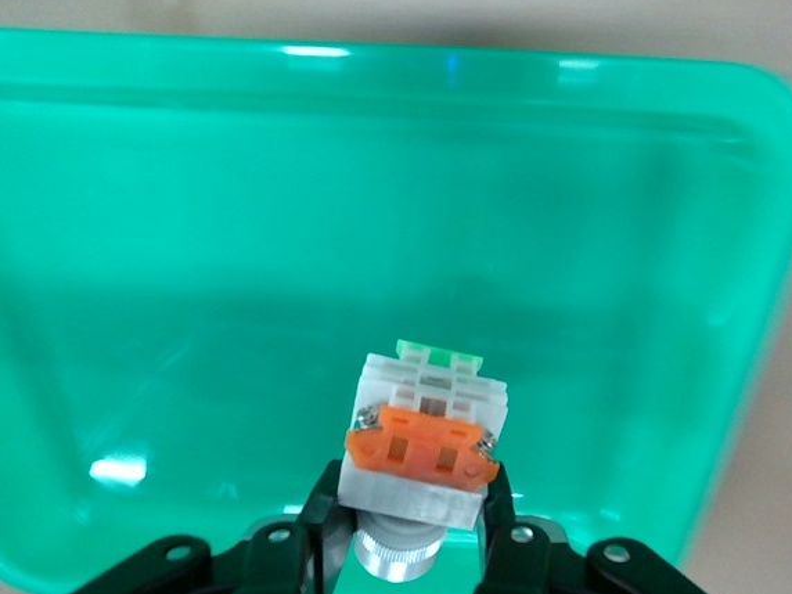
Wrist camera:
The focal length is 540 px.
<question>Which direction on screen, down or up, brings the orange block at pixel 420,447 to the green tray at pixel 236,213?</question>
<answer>Up</answer>
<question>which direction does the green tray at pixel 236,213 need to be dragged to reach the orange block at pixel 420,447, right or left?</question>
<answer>Right</answer>
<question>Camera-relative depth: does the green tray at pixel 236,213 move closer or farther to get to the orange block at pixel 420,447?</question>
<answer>Closer</answer>
